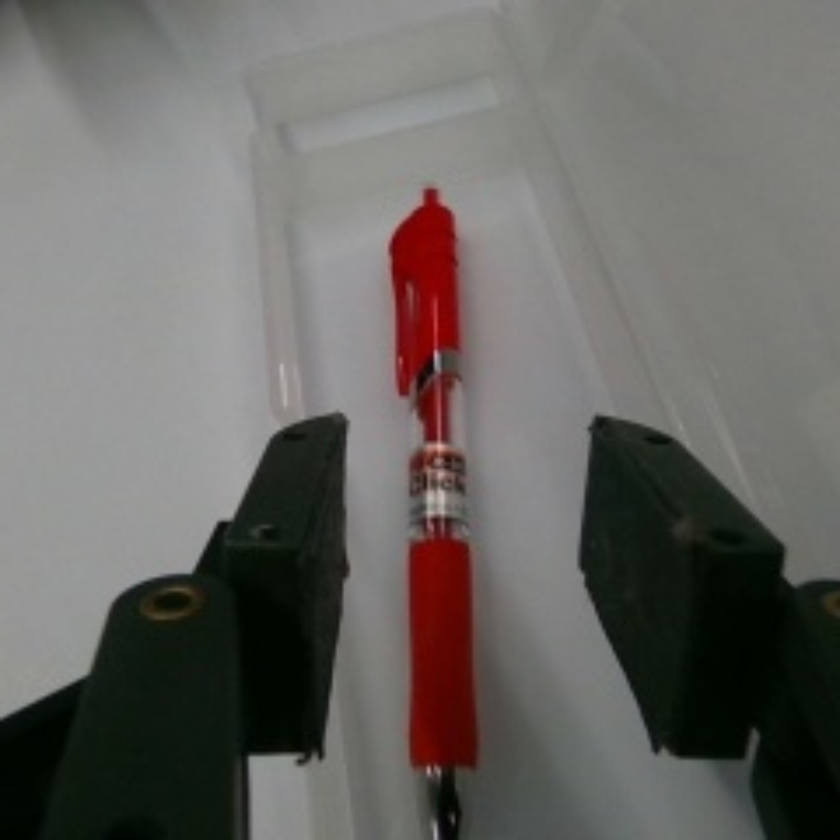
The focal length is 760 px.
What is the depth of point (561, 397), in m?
0.165
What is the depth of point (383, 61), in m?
0.236
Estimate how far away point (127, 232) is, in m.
0.215
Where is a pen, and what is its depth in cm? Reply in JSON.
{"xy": [425, 264], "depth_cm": 17.4}
